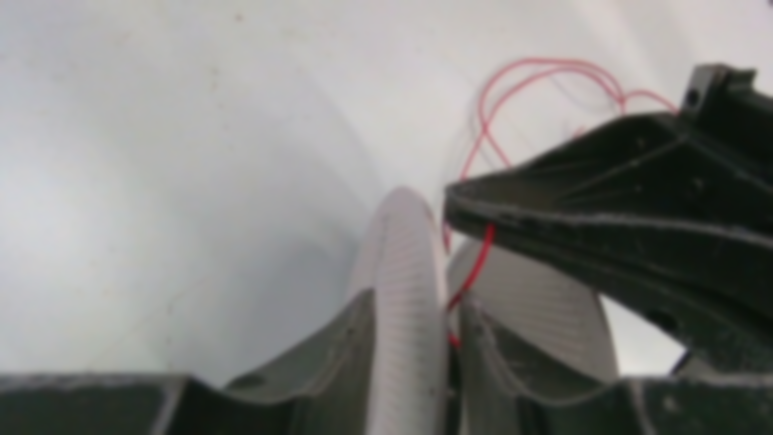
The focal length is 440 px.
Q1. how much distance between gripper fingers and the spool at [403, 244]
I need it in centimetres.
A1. About 3.6 cm

